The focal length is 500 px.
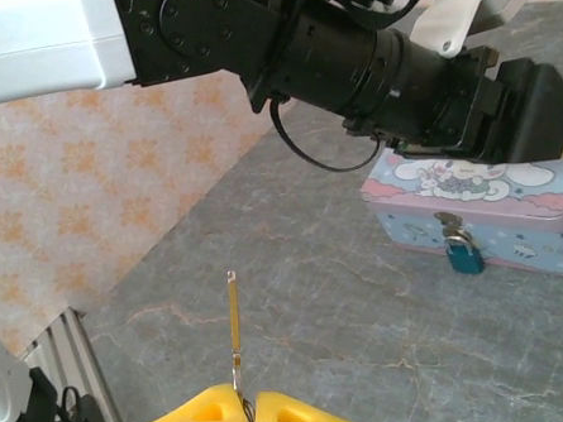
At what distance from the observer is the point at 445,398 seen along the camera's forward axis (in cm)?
36.7

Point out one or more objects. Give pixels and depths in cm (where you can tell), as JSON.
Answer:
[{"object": "key", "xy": [233, 332]}, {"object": "pale-blue tin", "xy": [529, 228], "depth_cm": 35.5}, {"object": "padlock", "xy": [464, 255], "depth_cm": 41.4}, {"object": "grey desk", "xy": [352, 348], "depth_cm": 43.9}]

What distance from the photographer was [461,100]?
28.9 cm

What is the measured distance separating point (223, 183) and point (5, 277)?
34.6cm

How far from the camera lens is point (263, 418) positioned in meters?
0.077

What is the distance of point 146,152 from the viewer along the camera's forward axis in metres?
0.752

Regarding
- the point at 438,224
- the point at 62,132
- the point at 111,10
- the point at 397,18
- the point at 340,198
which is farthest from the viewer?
the point at 62,132

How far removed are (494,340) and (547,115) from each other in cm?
17.6

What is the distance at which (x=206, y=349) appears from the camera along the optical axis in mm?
534

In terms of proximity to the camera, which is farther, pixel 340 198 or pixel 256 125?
pixel 256 125

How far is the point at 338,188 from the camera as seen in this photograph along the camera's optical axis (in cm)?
59.9

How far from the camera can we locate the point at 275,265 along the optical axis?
1.856 feet

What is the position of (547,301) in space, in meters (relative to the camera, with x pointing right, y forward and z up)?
(0.200, 0.378, -0.068)

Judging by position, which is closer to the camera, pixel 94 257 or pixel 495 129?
pixel 495 129

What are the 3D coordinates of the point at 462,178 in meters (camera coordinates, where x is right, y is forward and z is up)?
(0.143, 0.400, 0.025)

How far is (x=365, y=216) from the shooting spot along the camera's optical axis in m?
0.542

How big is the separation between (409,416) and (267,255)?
0.262m

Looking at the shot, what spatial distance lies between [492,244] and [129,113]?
0.535 meters
